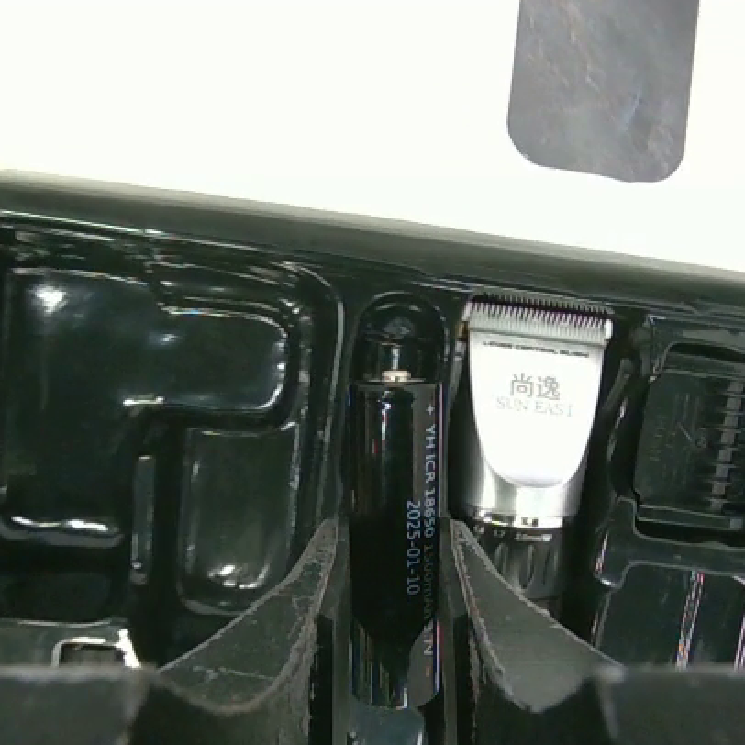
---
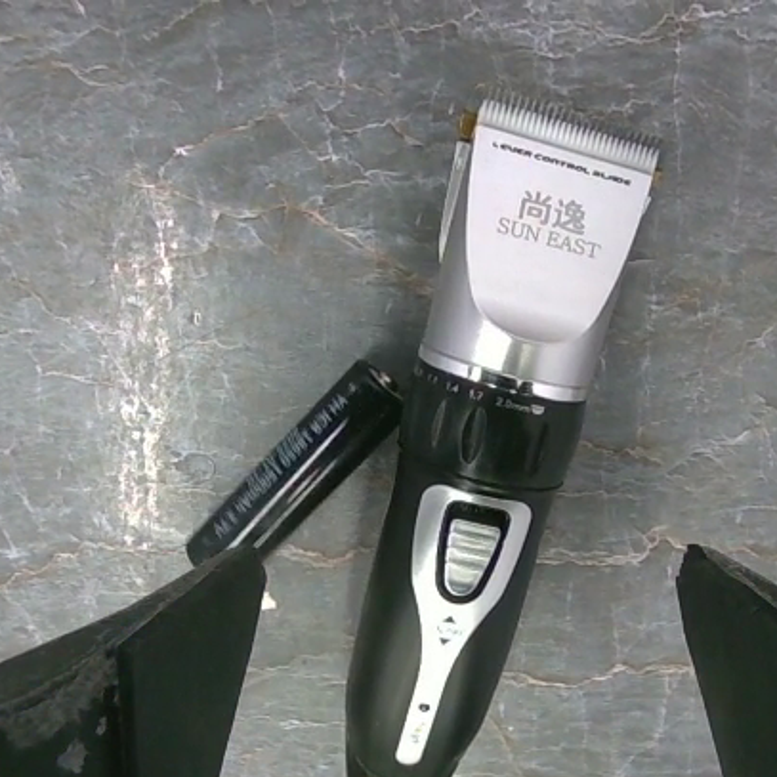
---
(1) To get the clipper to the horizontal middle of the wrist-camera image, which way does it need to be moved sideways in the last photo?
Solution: left
